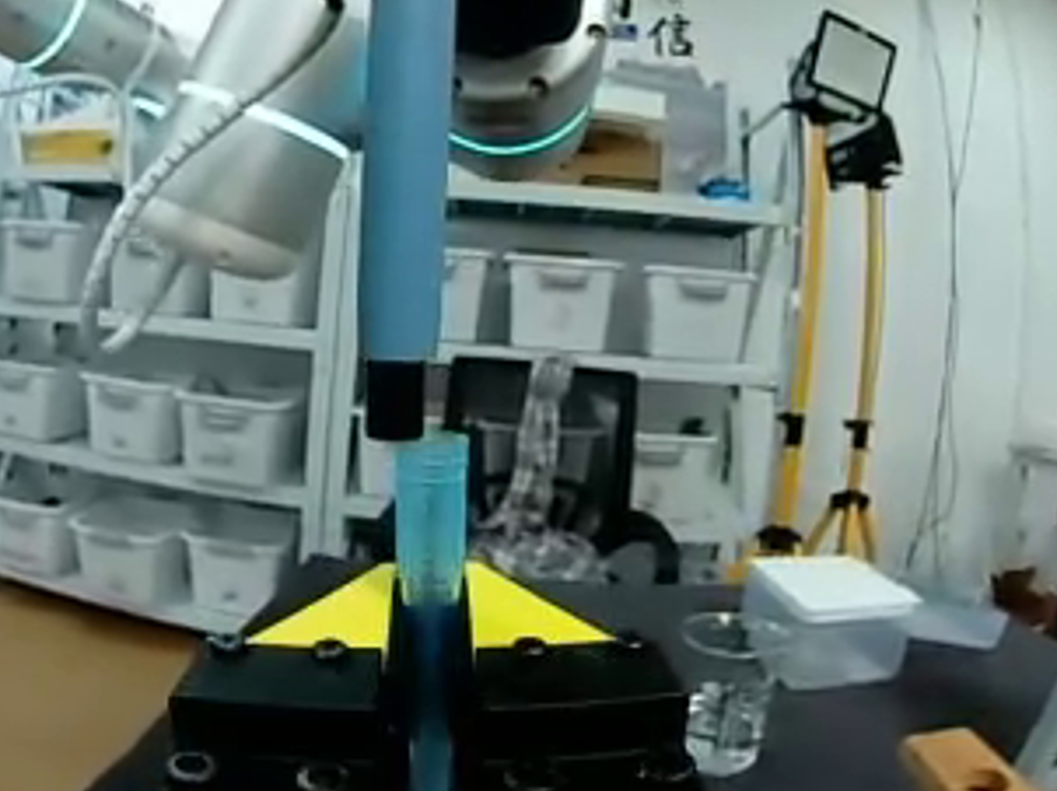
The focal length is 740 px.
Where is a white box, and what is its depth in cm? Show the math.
Pixel: (565, 292)
Edge pixels: (513, 300), (611, 306)
Span in the image = √((611 - 513)² + (306 - 300)²) = 98 px
Physical span ≈ 24.6 cm
Distance from the camera = focal length · physical span / span in the image = 740 · 24.6 / 98 = 185.8 cm
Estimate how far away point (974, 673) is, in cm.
39.8
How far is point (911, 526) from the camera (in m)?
2.112
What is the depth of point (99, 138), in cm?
203.8
